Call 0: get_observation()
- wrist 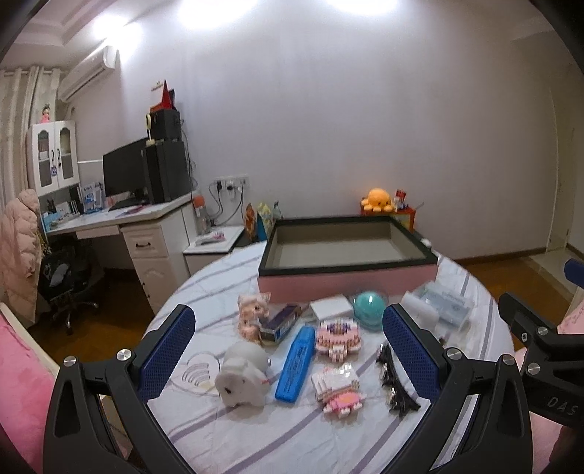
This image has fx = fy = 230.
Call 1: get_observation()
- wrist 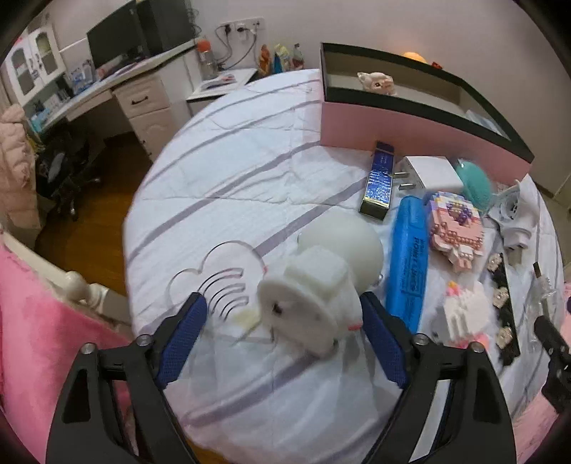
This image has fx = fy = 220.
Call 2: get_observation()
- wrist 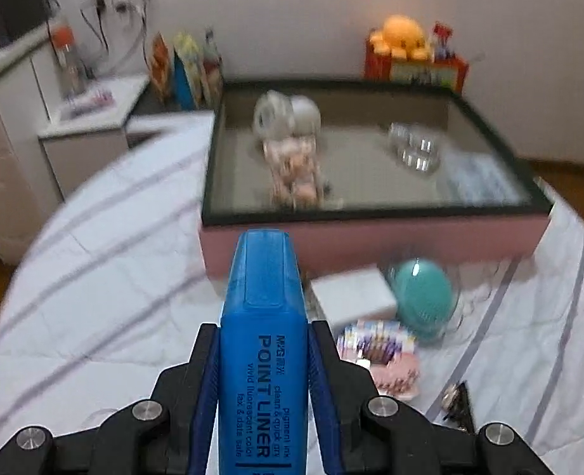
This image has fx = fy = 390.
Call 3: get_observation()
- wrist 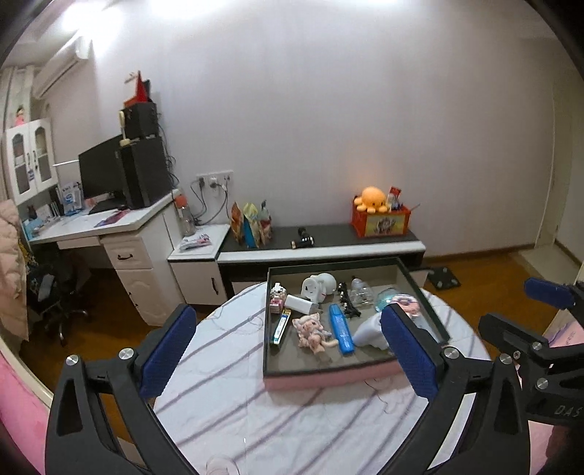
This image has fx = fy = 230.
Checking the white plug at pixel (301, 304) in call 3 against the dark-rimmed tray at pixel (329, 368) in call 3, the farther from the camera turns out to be the white plug.
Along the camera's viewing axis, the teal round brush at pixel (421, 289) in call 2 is 0.248 m out.
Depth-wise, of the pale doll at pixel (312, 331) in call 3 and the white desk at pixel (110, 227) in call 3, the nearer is the pale doll.
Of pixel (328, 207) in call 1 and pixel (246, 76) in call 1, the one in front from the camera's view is pixel (328, 207) in call 1.
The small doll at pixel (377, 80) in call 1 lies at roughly 0.187 m from the camera.
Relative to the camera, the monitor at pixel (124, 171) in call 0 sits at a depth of 1.274 m.
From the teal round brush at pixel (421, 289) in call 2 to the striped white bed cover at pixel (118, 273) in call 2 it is 0.219 m.
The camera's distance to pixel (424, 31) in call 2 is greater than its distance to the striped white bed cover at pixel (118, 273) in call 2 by 0.986 m.
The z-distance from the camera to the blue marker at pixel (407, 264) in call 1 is 0.111 m.
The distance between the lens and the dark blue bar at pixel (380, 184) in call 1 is 0.144 m.
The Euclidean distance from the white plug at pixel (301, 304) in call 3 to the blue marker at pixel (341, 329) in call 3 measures 0.082 m.
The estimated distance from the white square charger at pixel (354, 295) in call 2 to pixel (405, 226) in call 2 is 0.061 m.
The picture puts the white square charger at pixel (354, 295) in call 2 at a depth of 0.251 m.
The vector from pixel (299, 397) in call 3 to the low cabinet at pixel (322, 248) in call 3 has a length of 0.962 m.
